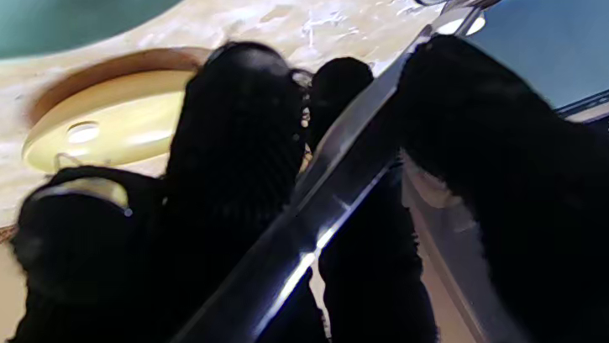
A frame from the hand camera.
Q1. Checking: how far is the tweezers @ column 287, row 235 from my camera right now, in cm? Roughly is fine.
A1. 8

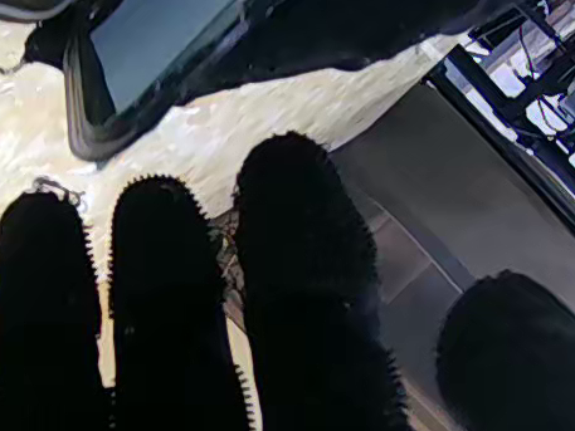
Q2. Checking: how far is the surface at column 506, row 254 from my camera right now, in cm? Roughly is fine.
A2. 85

